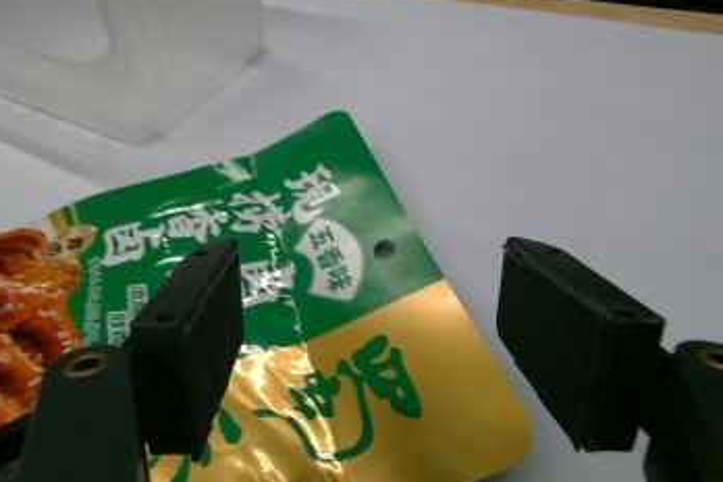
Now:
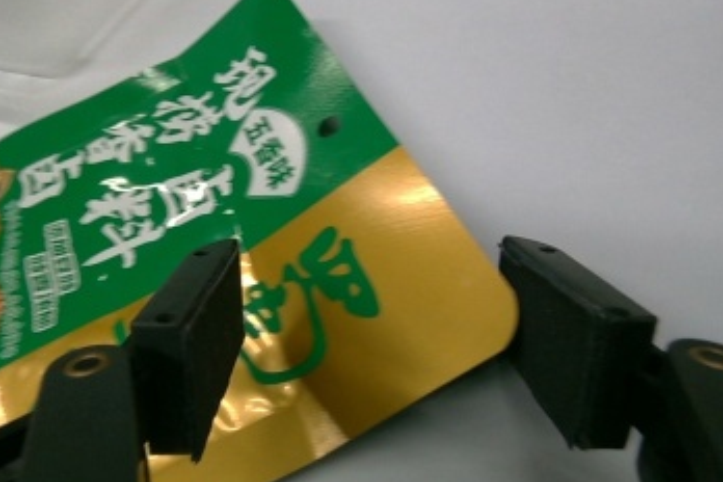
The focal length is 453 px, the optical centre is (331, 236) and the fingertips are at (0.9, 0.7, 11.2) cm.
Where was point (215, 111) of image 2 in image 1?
[282, 211]
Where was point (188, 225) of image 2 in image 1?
[253, 308]
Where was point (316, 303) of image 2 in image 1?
[366, 398]
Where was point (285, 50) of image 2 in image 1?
[349, 174]
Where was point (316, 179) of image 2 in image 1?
[371, 292]
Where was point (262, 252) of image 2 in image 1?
[320, 345]
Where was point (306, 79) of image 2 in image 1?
[366, 203]
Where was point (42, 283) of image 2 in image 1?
[121, 338]
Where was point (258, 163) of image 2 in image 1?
[321, 266]
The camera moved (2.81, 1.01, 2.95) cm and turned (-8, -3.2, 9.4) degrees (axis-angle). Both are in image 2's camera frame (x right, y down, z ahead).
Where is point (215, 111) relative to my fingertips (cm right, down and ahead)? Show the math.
Same point in image 1: (282, 211)
Lens distortion: small
Without the rotation = (282, 211) rotated by (8, 3.2, -9.4) degrees = (298, 154)
Shift in x = 298 − 215 = 83 px
Pixels from centre = 298 − 331 = -33 px
Depth = (focal length × move right − pixels from centre × move ahead) ÷ shift = (453 × 2.81 − (-33) × 2.95) ÷ 83 = (1272.93 − (-97.35)) ÷ 83 = 1370.28 ÷ 83 = 16.5 cm
Right of the camera = (x − centre x) × depth ÷ focal length = (215 − 331) × 16.5 ÷ 453 = -4.2 cm
Down from the camera = (y − centre y) × depth ÷ focal length = (111 − 236) × 16.5 ÷ 453 = -4.6 cm
From the fingertips = (right, down, depth) − fingertips = (-4.2, -4.6, 16.5) − (0.9, 0.7, 11.2) = (-5.1, -5.3, 5.3) cm
Is that point where the fingertips would close? no
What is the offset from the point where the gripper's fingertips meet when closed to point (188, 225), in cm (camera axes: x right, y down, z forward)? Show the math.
Same point in image 1: (253, 308)
Lens distortion: small
Without the rotation = (253, 308) rotated by (8, 3.2, -9.4) degrees = (287, 254)
Shift in x = 287 − 188 = 99 px
Pixels from centre = 287 − 331 = -44 px
Depth = (focal length × move right − pixels from centre × move ahead) ÷ shift = (453 × 2.81 − (-44) × 2.95) ÷ 99 = (1272.93 − (-129.8)) ÷ 99 = 1402.73 ÷ 99 = 14.2 cm
Right of the camera = (x − centre x) × depth ÷ focal length = (188 − 331) × 14.2 ÷ 453 = -4.5 cm
Down from the camera = (y − centre y) × depth ÷ focal length = (225 − 236) × 14.2 ÷ 453 = -0.3 cm
From the fingertips = (right, down, depth) − fingertips = (-4.5, -0.3, 14.2) − (0.9, 0.7, 11.2) = (-5.4, -1.0, 3.0) cm
Is that point where the fingertips would close? no
